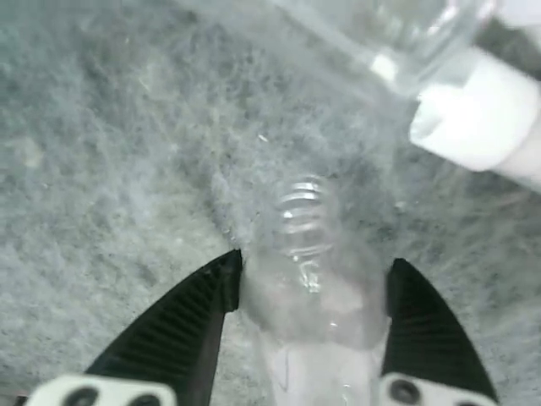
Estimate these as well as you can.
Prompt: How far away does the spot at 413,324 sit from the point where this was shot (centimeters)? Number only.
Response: 9.6

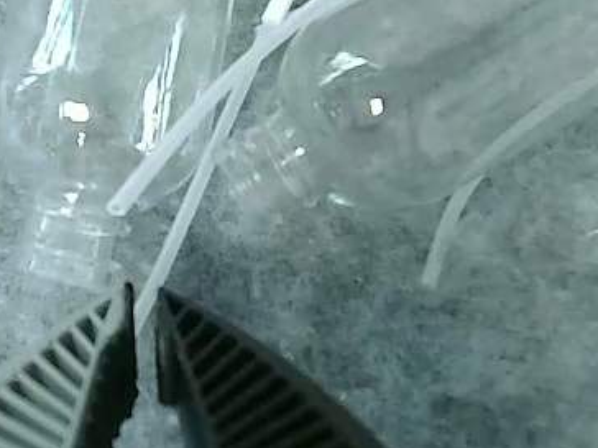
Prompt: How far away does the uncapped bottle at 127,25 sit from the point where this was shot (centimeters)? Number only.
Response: 17.2

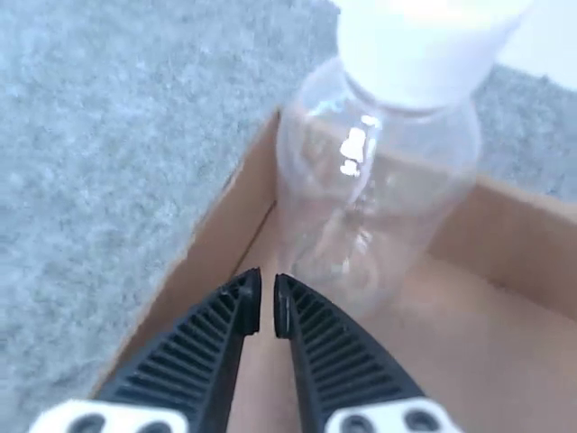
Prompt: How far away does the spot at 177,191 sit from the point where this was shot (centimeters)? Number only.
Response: 18.2

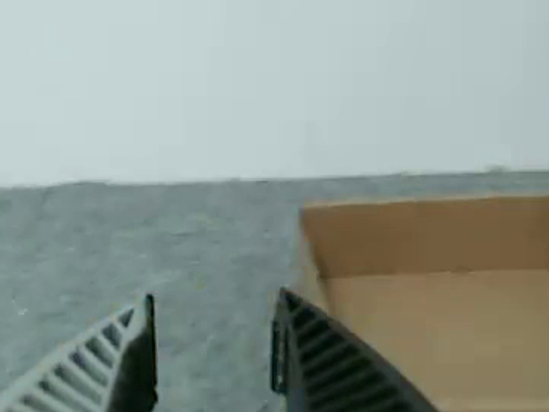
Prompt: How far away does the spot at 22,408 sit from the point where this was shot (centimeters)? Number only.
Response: 9.2

